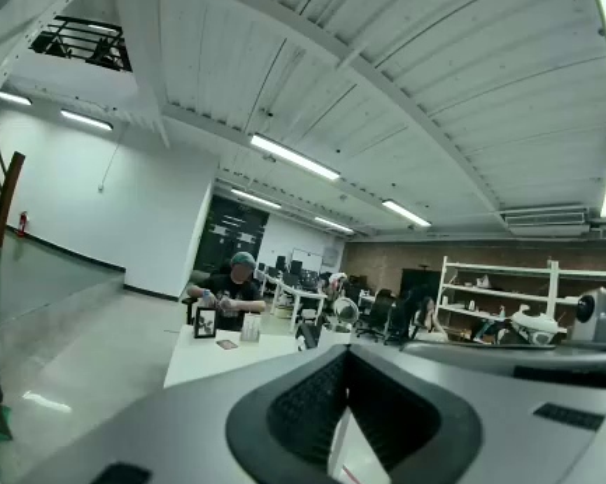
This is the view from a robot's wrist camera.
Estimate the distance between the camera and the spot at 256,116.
251 cm

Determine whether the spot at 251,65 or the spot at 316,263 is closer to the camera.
the spot at 251,65

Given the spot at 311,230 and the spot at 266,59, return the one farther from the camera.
the spot at 311,230

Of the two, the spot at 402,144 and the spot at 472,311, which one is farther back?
the spot at 472,311

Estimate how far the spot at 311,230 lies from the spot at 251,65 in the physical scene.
400 cm

